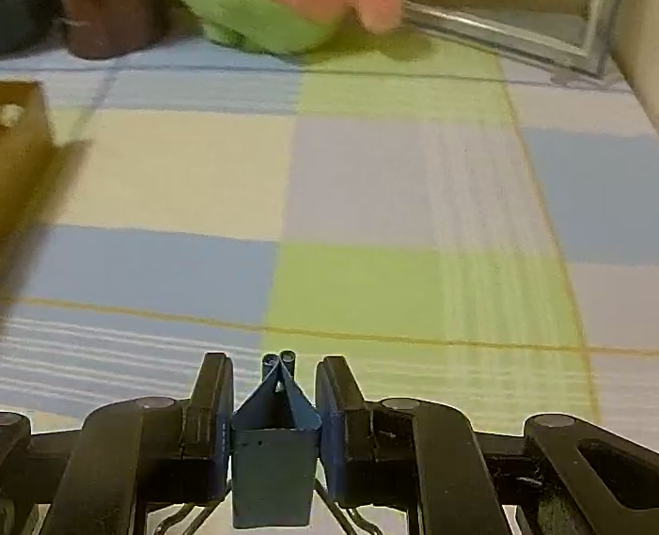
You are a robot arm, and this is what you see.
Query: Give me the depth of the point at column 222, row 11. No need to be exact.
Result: 56 cm.
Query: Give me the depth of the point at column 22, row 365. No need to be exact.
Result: 35 cm.
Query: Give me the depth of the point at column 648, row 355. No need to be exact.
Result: 35 cm.
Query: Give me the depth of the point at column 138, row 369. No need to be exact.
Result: 35 cm.
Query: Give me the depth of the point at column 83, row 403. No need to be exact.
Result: 33 cm.
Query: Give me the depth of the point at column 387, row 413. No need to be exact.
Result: 10 cm.
